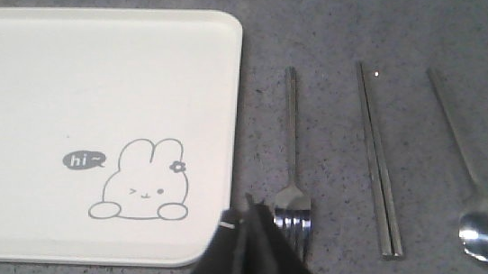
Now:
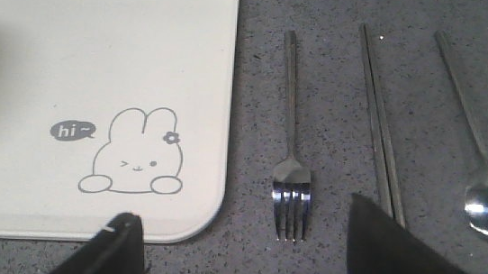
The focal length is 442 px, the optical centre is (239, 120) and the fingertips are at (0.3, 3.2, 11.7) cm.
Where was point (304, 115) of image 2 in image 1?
[304, 146]
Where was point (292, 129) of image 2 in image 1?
[292, 159]
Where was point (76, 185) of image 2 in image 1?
[87, 211]
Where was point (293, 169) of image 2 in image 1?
[295, 197]
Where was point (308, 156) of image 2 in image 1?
[308, 184]
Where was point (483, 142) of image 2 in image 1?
[475, 171]
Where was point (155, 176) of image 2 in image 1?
[162, 203]
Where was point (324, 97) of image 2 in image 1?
[323, 129]
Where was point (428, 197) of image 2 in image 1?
[423, 224]
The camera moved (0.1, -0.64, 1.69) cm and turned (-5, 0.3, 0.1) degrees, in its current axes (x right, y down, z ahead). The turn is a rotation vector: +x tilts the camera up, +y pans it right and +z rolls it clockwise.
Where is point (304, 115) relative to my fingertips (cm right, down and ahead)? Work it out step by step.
In image 1: (304, 146)
Lens distortion: small
Corrected for the turn = (304, 146) rotated by (5, -0.3, -0.1) degrees = (302, 107)
Parallax in y = 107 - 115 = -8 px, too small to triangulate
Depth ≈ 32.0 cm
Right of the camera = (x - centre x) × depth / focal length = (304 - 239) × 32.0 / 442 = 4.7 cm
Down from the camera = (y - centre y) × depth / focal length = (115 - 120) × 32.0 / 442 = -0.4 cm
From the fingertips = (right, down, depth) - fingertips = (4.7, -0.4, 32.0) - (0.3, 3.2, 11.7) = (4.4, -3.6, 20.3) cm
Between the fingers? no
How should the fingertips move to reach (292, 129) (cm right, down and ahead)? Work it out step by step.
In image 1: (292, 159)
Lens distortion: small, but the parallax is too slight for a reliable depth
Depth ≈ 30.7 cm
Right of the camera = (x - centre x) × depth / focal length = (292 - 239) × 30.7 / 442 = 3.7 cm
Down from the camera = (y - centre y) × depth / focal length = (129 - 120) × 30.7 / 442 = 0.6 cm
From the fingertips = (right, down, depth) - fingertips = (3.7, 0.6, 30.7) - (0.3, 3.2, 11.7) = (3.4, -2.6, 19.0) cm
Between the fingers? no
